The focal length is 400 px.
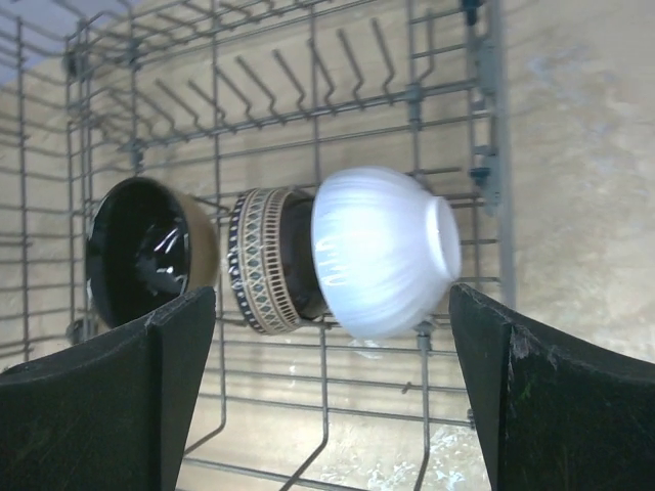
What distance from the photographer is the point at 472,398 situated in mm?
127

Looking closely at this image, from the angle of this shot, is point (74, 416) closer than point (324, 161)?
Yes

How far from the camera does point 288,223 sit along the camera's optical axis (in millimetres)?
264

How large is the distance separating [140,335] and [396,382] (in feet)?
0.994

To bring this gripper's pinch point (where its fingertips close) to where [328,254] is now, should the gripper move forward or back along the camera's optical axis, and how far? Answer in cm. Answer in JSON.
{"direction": "forward", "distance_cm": 8.0}

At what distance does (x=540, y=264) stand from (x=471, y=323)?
23.3 cm

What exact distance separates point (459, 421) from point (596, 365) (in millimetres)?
302

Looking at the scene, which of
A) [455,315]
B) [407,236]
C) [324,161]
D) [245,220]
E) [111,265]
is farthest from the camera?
[324,161]

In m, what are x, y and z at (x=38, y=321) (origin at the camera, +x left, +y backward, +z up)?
(0.404, -0.541, -0.097)

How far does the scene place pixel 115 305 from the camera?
0.955 ft

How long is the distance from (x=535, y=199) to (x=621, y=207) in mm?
60

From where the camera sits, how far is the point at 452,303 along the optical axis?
14.6cm

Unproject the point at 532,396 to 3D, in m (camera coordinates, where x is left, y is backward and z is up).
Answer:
(-0.044, -0.087, -0.032)

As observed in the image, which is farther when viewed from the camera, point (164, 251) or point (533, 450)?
point (164, 251)

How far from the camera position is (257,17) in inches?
16.18

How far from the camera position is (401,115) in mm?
365

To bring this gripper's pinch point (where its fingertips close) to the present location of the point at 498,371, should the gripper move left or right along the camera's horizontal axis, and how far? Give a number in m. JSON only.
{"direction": "right", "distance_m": 0.044}

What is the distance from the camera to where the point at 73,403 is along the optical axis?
69mm

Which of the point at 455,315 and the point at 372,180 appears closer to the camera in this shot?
the point at 455,315

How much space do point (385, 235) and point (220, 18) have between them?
1.156ft

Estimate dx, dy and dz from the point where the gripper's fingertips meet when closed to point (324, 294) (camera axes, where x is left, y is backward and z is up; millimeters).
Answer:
(4, -85, -9)

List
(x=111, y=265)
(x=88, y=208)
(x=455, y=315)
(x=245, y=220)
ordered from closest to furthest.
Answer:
(x=455, y=315) → (x=245, y=220) → (x=111, y=265) → (x=88, y=208)

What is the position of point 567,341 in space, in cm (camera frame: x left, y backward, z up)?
(-5.3, -9.1, -2.1)

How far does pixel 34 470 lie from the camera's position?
0.211 feet

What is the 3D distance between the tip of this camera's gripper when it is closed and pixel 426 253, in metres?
0.097

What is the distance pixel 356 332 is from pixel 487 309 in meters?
0.137

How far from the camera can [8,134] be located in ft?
1.887
